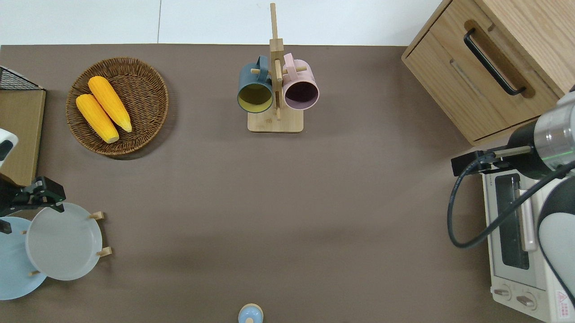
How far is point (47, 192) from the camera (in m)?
0.51
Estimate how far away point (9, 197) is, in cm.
46.4
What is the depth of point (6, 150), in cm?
44.0
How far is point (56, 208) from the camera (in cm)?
56.6
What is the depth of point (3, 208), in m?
0.46
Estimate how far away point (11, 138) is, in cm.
44.4
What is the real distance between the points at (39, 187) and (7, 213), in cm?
7.3
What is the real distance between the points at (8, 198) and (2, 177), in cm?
3.2
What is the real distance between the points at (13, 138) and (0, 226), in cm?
20.3
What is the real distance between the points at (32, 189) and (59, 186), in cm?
4.7
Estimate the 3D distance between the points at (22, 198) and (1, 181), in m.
0.05
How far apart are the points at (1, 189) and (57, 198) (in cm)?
9.3
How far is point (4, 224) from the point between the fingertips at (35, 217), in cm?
4.4
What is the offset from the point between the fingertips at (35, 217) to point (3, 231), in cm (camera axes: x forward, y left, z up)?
-3.2, 3.1, -1.8
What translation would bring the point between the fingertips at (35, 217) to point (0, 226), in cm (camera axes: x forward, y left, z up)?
-3.5, 3.2, -0.9
